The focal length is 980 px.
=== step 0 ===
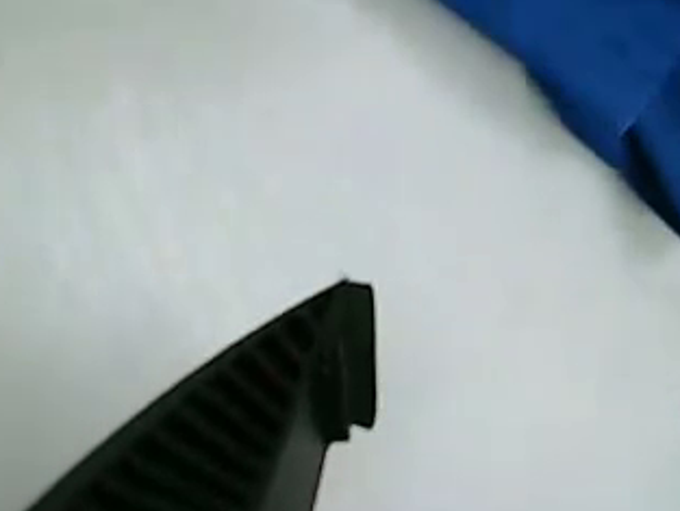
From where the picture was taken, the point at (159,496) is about 9.6 centimeters away.
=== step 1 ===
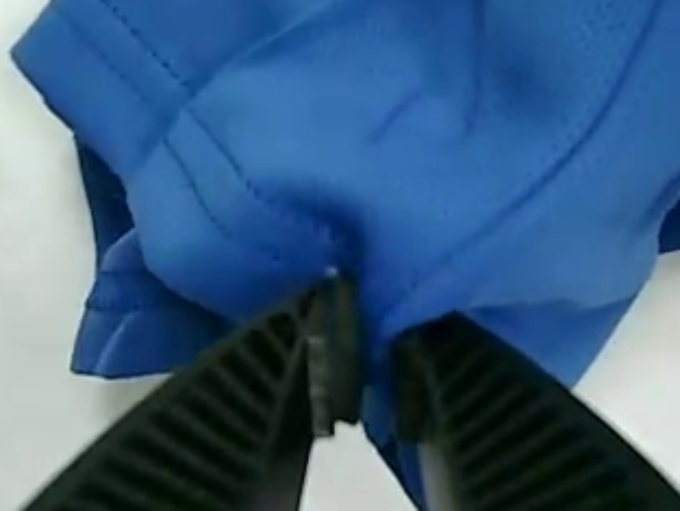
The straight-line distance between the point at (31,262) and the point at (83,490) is 13.8 centimeters.
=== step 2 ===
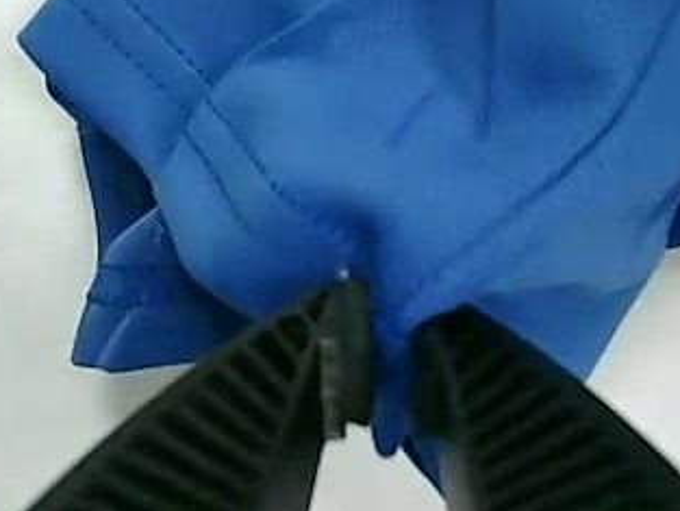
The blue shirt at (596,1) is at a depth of 13.2 centimeters.
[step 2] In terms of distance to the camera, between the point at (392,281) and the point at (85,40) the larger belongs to the point at (85,40).
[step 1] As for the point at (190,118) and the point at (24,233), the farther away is the point at (24,233).
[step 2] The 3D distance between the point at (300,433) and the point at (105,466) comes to 2.2 centimeters.
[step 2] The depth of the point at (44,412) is 22.8 centimeters.
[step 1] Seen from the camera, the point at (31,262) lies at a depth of 22.5 centimeters.
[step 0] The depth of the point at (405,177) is 20.9 centimeters.
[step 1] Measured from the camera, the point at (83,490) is 9.6 centimeters away.
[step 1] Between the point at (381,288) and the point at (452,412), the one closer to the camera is the point at (452,412).
